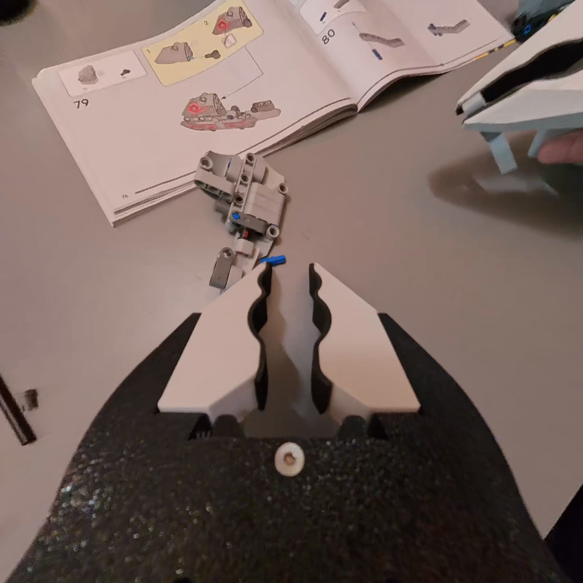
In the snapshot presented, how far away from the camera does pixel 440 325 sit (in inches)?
6.37

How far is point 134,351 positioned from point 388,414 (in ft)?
0.45

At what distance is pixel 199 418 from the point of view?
0.06 meters

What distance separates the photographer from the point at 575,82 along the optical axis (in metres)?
0.11

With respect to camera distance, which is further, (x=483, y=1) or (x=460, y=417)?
(x=483, y=1)

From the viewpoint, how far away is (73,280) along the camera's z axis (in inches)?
5.67

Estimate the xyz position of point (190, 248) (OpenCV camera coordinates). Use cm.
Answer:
(-6.4, -2.7, 15.6)

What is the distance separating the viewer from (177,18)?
19.6 centimetres

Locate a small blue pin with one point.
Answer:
[274,259]

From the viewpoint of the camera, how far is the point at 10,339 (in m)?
0.13

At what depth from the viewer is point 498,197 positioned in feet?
0.62

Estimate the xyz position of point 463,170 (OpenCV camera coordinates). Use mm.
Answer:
(136, -95, 192)

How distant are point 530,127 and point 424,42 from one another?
0.17 m

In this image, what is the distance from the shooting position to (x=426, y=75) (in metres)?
0.21

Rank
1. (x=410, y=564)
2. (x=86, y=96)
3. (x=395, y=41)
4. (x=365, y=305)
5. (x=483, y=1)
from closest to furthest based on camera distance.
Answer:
(x=410, y=564) < (x=365, y=305) < (x=86, y=96) < (x=395, y=41) < (x=483, y=1)

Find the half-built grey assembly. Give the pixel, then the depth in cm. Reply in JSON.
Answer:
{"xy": [244, 195], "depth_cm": 15.8}

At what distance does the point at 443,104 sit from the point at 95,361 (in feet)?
1.03

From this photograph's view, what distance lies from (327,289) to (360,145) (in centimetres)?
14.1

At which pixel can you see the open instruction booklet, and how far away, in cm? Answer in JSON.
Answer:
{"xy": [158, 132], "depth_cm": 16.9}

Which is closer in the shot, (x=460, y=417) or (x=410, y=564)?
(x=410, y=564)
